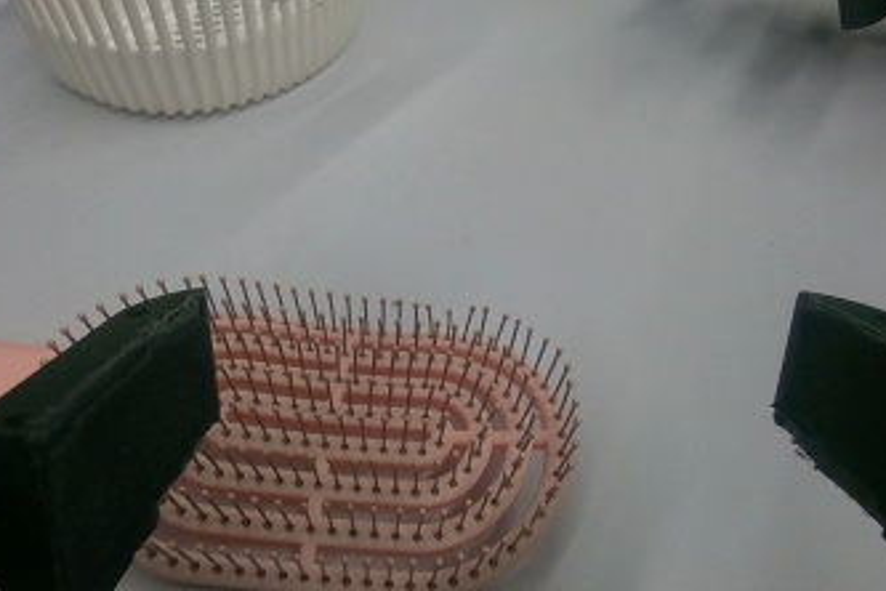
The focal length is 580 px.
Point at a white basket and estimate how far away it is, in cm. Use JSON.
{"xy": [176, 33], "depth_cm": 20.8}
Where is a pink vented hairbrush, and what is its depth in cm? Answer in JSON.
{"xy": [379, 467], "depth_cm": 14.4}
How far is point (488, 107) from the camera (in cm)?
26.8
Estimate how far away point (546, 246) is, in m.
0.22
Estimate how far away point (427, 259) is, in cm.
20.6
